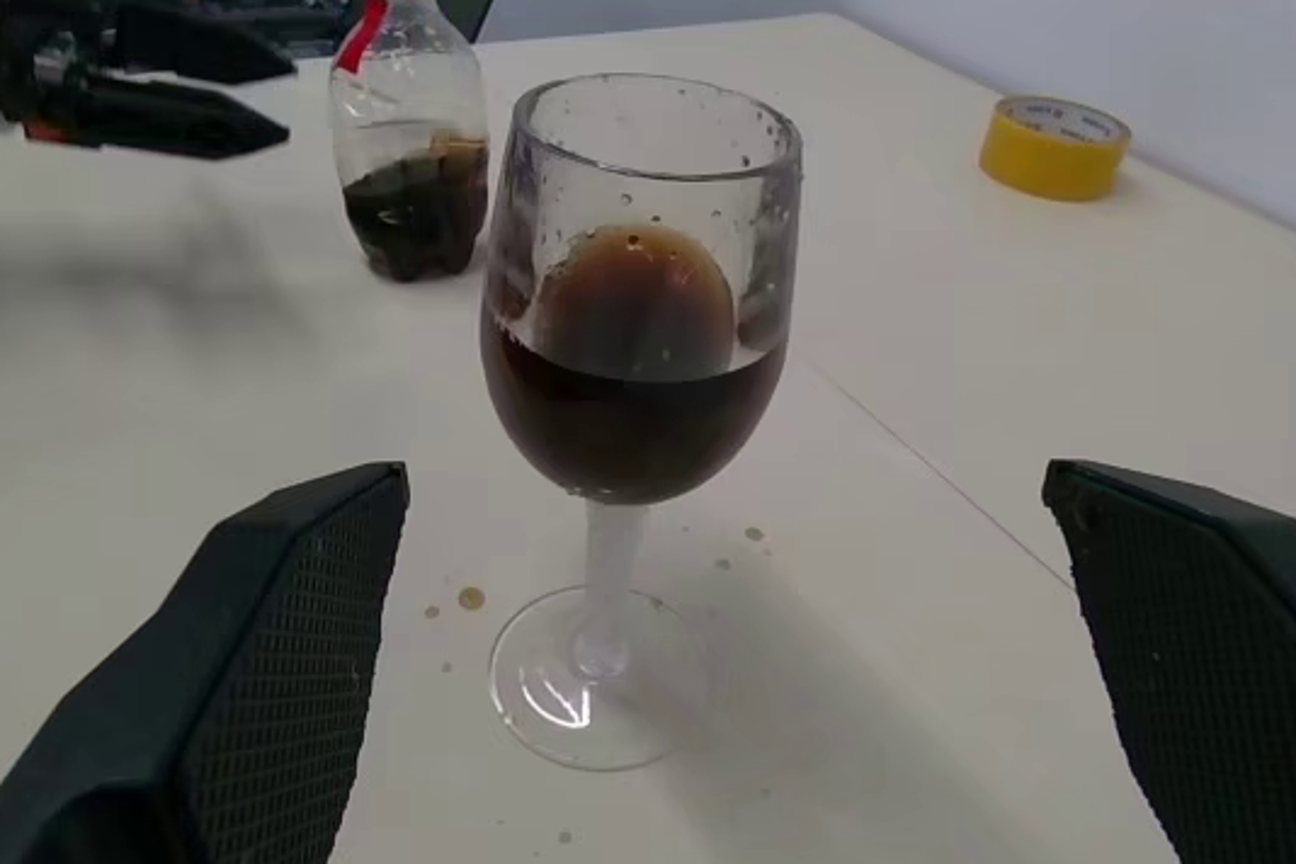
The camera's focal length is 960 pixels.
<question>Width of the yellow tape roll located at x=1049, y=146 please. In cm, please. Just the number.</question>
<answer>8.4</answer>
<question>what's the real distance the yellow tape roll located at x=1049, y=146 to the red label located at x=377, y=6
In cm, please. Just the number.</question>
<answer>41.9</answer>
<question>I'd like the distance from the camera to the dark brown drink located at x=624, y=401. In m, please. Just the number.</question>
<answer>0.204</answer>
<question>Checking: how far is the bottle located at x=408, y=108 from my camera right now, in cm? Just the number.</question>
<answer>40.4</answer>
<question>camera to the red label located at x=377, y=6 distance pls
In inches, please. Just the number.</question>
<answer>15.7</answer>
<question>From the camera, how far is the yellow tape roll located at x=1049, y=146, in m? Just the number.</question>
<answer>0.600</answer>
